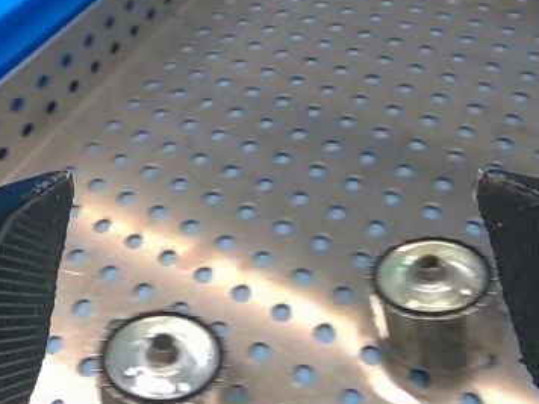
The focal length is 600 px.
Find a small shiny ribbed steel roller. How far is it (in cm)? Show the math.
Position in the image: (162, 357)
Opposite edges: (100, 387), (221, 387)
Size in pixels = 221 − 100 = 121 px
Physical size ≈ 4.2 cm
Distance = focal length × physical size ÷ size in pixels = 600 × 4.2 ÷ 121 = 20.8 cm
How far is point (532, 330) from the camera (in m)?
0.084
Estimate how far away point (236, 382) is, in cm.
21.0
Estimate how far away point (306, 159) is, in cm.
27.8
